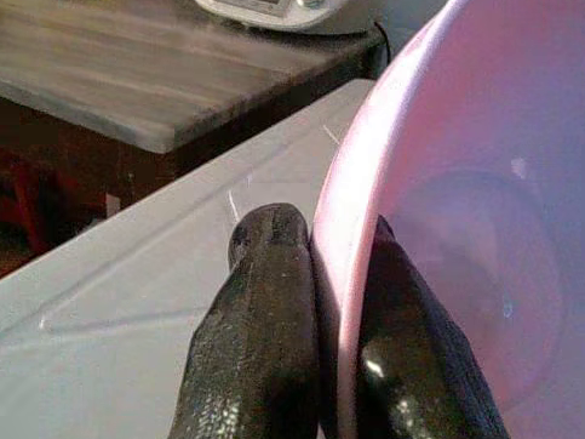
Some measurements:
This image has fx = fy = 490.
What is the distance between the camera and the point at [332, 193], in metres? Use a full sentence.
The point at [332, 193] appears at a camera distance of 0.083 metres.

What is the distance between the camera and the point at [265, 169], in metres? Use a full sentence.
The point at [265, 169] appears at a camera distance of 0.332 metres.

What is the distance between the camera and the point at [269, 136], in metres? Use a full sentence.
The point at [269, 136] appears at a camera distance of 0.385 metres.

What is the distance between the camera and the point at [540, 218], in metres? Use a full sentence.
The point at [540, 218] appears at a camera distance of 0.146 metres.

